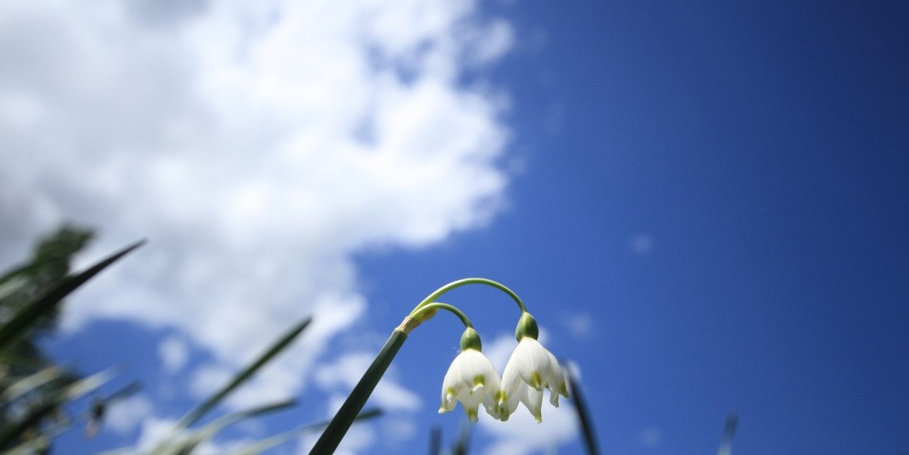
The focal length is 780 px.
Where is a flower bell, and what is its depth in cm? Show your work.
Position in the image: (530, 374)
Endpoints: (532, 317), (536, 421)
Size in the image = √((536 - 532)² + (421 - 317)²) = 104 px
True size ≈ 2.7 cm
Distance from the camera = focal length · true size / size in the image = 780 · 2.7 / 104 = 20.2 cm
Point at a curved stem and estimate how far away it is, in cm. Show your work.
Position in the image: (467, 282)
Endpoints: (410, 312), (513, 291)
Size in the image = √((513 - 410)² + (312 - 291)²) = 105 px
True size ≈ 2.7 cm
Distance from the camera = focal length · true size / size in the image = 780 · 2.7 / 105 = 20.1 cm
